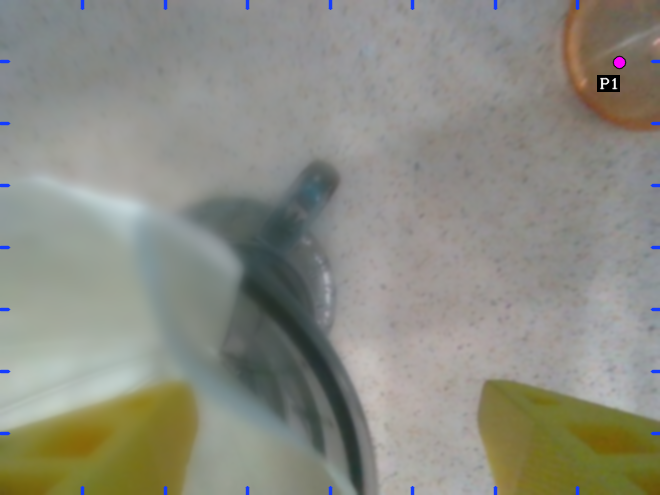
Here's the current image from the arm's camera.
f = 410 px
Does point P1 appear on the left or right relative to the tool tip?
Going by the photo, right.
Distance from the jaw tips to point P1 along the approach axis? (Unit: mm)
Approximately 204 millimeters.
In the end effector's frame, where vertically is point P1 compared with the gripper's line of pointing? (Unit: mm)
Approximately 68 millimeters up.
